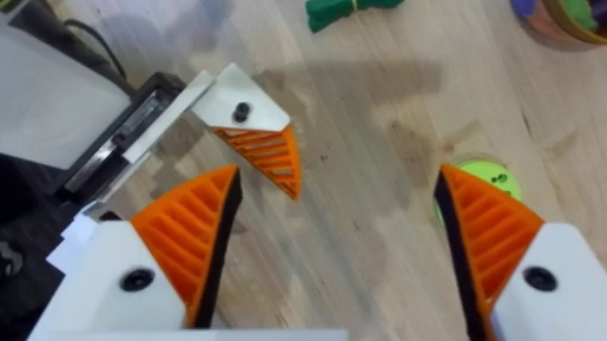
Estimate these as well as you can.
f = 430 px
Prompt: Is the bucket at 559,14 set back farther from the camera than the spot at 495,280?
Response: yes

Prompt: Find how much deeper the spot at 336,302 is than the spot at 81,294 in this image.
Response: 39.9 cm

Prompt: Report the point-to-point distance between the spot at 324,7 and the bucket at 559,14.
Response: 20.6 cm

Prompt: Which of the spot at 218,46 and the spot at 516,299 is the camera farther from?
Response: the spot at 218,46

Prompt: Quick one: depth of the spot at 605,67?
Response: 44.1 cm

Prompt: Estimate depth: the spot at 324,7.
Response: 41.3 cm

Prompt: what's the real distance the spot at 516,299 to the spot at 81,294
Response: 11.2 cm

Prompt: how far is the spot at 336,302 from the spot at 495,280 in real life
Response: 41.4 cm

